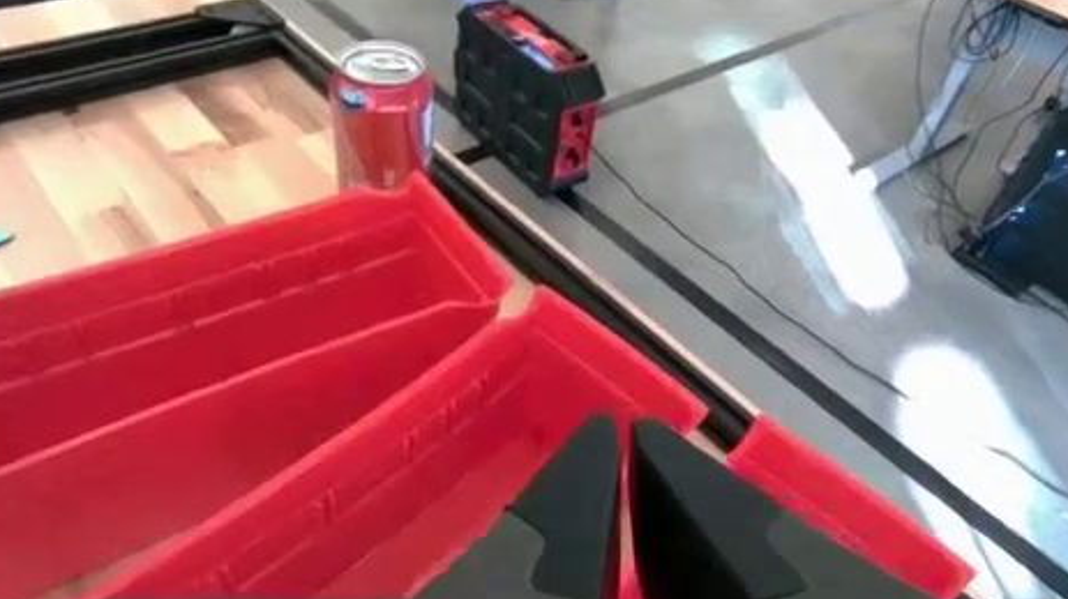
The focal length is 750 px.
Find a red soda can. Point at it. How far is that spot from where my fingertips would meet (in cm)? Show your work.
Where the fingertips would meet: pixel (630, 449), depth ≈ 10.9 cm
Red soda can: pixel (384, 84), depth ≈ 45.7 cm
Forward = object depth − fingertip depth = 45.7 − 10.9 = 34.8 cm
Right of the fingertips ≈ -11.6 cm
Down from the fingertips ≈ -16.3 cm
Straight-line distance = √(forward² + right² + down²) = √(34.8² + (-11.6)² + (-16.3)²) = 40.1 cm
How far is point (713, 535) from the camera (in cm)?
7.0
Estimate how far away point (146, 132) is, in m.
0.585
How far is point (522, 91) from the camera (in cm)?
206.2
